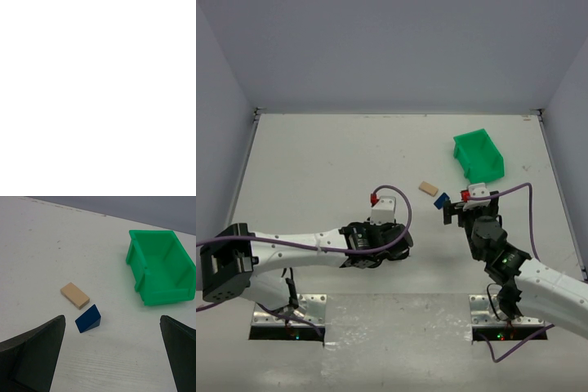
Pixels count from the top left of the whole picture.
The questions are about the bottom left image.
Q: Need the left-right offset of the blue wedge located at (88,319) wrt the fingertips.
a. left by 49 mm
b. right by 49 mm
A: a
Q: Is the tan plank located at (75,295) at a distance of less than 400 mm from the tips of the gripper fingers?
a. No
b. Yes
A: b
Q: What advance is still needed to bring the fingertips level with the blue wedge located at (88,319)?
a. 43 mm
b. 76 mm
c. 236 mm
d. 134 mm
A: b
